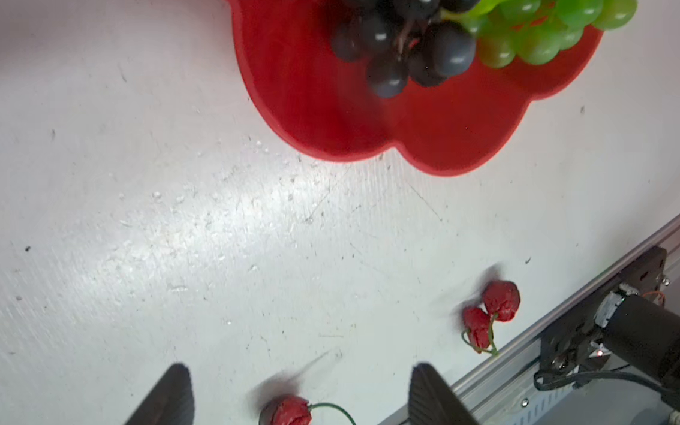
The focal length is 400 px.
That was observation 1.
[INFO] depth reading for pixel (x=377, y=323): 29.2 centimeters
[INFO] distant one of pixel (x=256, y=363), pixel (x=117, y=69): pixel (x=256, y=363)
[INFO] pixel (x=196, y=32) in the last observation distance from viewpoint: 15.9 centimeters
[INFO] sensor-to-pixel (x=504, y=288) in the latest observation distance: 33.3 centimeters
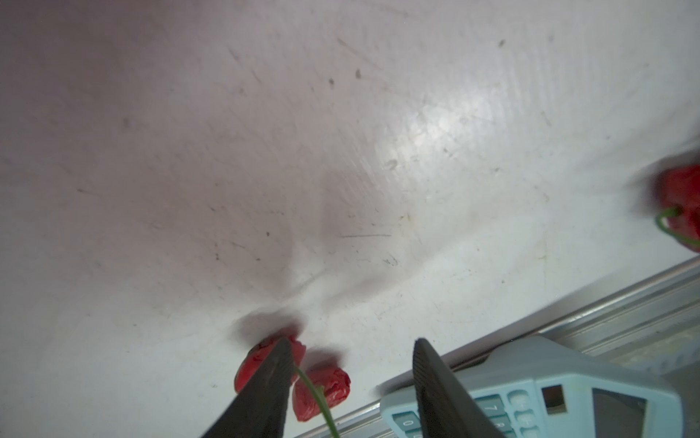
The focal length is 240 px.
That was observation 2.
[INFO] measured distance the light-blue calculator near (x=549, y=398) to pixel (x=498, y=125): 14.8 centimeters
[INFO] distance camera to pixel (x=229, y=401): 14.8 centimeters
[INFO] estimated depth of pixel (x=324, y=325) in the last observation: 12.3 centimeters
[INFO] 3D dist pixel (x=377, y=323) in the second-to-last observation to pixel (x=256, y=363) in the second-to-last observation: 8.8 centimeters
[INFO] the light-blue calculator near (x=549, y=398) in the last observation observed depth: 13.6 centimeters
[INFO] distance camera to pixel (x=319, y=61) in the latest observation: 6.7 centimeters
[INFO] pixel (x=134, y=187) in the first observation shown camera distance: 17.0 centimeters
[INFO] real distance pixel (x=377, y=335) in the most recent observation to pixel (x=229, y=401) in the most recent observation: 10.0 centimeters
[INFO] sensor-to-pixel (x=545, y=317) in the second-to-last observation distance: 42.1 centimeters
